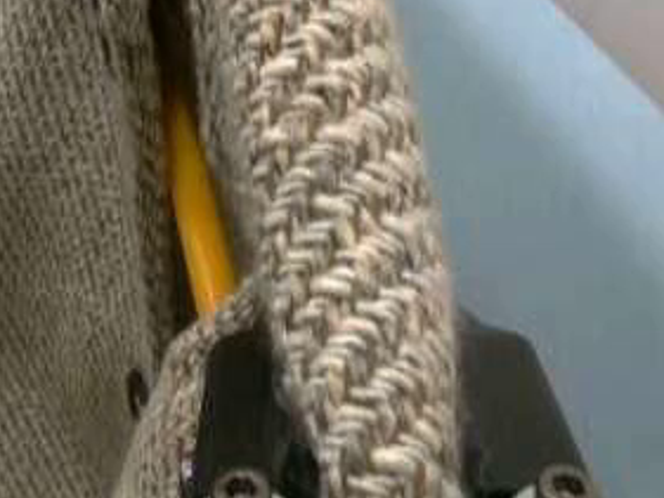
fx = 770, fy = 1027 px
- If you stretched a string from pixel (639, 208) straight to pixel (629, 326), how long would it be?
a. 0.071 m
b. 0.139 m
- a. 0.071 m
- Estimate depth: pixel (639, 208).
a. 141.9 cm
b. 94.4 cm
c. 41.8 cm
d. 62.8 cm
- d. 62.8 cm
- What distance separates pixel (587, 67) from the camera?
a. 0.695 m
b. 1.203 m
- a. 0.695 m
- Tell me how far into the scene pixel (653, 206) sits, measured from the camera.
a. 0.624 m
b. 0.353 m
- a. 0.624 m
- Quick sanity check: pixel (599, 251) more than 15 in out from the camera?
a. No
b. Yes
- b. Yes
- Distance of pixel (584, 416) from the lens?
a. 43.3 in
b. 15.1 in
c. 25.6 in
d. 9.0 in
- c. 25.6 in
